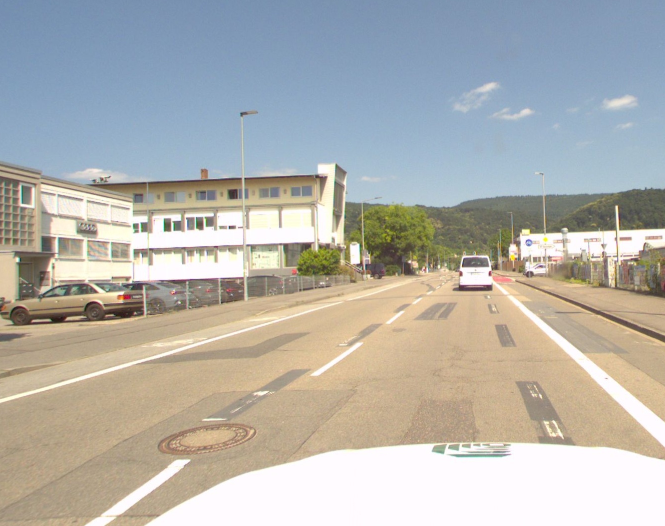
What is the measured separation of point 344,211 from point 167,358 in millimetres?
50838

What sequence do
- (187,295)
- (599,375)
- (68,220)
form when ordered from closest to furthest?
(599,375) < (187,295) < (68,220)

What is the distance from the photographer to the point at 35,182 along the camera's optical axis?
3808cm

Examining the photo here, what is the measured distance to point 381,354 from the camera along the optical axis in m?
8.54

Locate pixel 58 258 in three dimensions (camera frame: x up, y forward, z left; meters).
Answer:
(0.38, 41.00, 18.36)

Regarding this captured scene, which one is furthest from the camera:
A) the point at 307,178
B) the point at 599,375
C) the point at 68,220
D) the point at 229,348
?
the point at 307,178

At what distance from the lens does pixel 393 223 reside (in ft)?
242

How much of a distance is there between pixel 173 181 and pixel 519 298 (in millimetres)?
45202

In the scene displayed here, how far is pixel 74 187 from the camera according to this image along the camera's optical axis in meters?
42.5

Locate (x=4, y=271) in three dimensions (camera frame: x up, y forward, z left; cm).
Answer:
(-48, 3401, 1783)

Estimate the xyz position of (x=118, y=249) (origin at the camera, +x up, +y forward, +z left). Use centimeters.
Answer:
(118, 4677, 1674)

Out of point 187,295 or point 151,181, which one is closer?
point 187,295

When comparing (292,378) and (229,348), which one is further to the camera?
(229,348)

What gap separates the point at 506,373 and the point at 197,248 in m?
52.4

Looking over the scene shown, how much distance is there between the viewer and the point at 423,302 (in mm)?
19135

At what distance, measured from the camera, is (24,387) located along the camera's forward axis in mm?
8842

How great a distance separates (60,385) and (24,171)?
109 feet

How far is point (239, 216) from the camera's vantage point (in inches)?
2173

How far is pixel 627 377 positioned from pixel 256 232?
5001cm

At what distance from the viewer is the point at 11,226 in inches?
1436

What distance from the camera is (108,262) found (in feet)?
149

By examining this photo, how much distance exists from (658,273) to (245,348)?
1425cm
